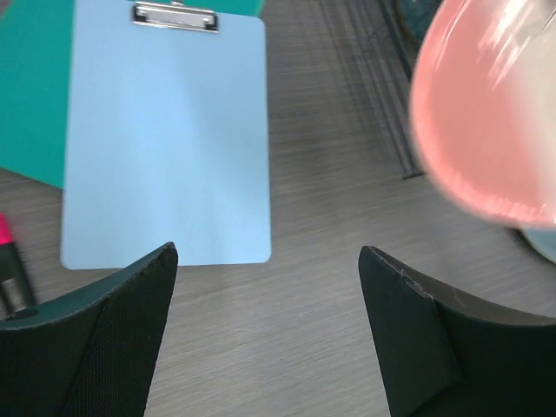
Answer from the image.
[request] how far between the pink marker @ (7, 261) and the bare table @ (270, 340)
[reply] 278mm or so.
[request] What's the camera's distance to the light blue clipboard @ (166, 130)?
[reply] 385mm.
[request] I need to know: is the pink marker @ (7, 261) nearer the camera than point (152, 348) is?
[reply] no
